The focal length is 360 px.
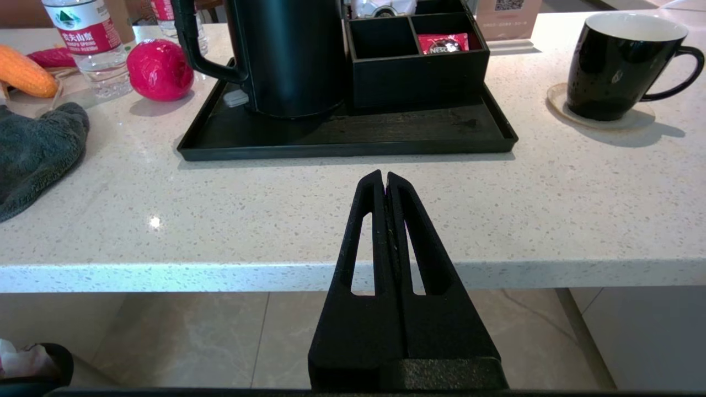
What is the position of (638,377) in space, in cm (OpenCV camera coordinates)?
(68.6, 41.1, 84.6)

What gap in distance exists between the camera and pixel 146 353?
1105 millimetres

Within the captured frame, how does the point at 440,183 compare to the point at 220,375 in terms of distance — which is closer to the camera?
the point at 440,183

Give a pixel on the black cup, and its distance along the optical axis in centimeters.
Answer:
[618, 65], 36.5 centimeters

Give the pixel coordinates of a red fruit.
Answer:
[159,69]

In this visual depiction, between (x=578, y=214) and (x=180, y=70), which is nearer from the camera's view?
(x=578, y=214)

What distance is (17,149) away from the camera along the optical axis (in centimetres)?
37.4

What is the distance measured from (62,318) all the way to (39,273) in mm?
1085

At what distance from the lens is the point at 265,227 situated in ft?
1.05

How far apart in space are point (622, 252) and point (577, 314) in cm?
102.6

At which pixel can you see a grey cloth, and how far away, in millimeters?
(33,149), 374 millimeters

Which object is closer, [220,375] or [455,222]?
[455,222]

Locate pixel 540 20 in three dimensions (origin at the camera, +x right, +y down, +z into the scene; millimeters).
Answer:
(350, -342, 657)

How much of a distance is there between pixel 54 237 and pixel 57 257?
28mm

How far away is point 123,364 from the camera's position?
3.569ft

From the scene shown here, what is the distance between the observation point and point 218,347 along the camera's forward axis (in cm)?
110.6

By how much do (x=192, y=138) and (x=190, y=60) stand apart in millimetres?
83

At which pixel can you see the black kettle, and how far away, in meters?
(287,54), 0.386 meters

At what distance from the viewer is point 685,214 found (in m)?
0.31

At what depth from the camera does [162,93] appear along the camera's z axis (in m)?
0.45

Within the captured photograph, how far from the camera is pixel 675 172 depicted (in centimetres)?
34.8
